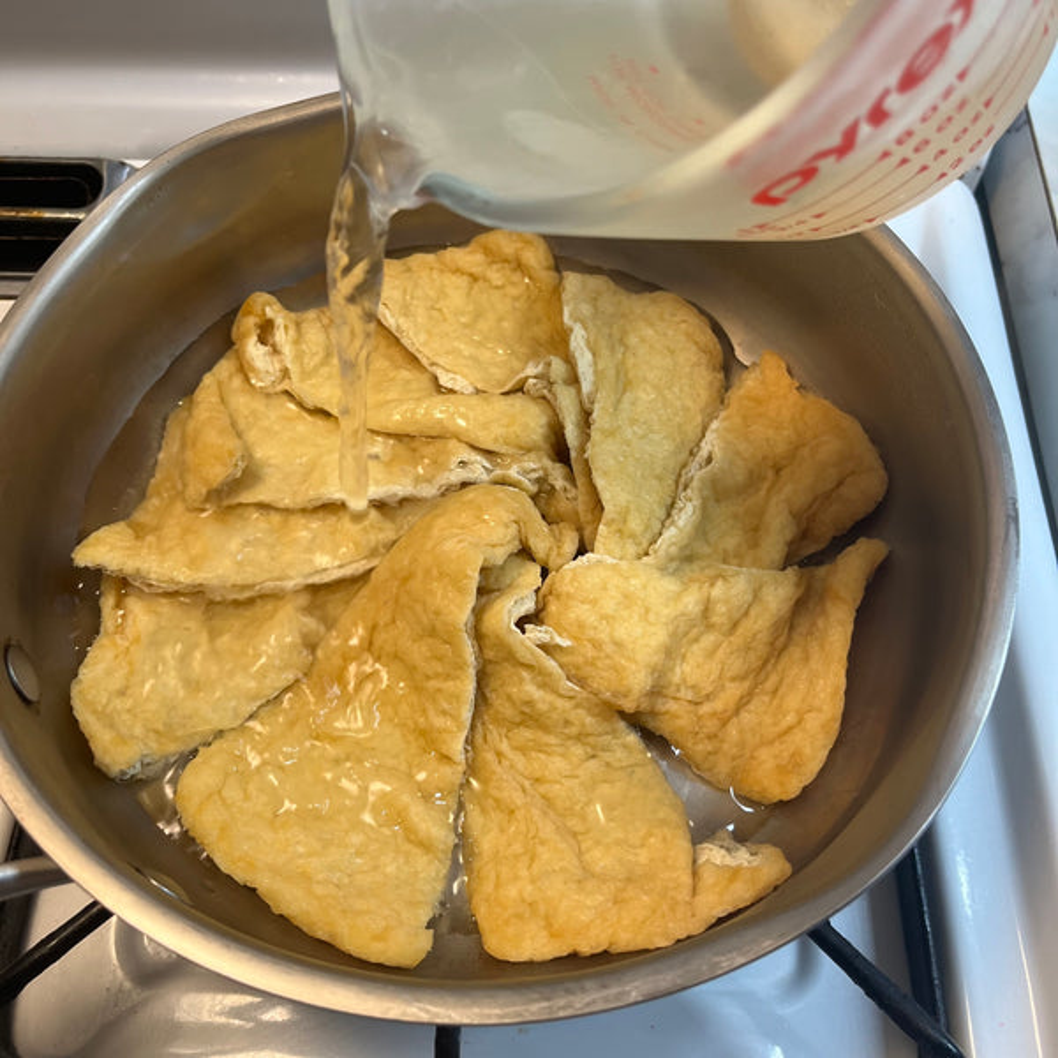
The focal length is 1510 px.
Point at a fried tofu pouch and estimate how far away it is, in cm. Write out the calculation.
Pixel: (367, 743)
Edge pixels: (286, 916), (491, 485)
Size in pixels = sqrt((491 - 286)**2 + (916 - 485)**2) = 477 px
Real size ~ 11.5 cm
Depth = focal length * real size / size in pixels = 1510 * 11.5 / 477 = 36.4 cm
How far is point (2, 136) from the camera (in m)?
0.440
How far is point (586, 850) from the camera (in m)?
0.359
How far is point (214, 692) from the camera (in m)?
0.374
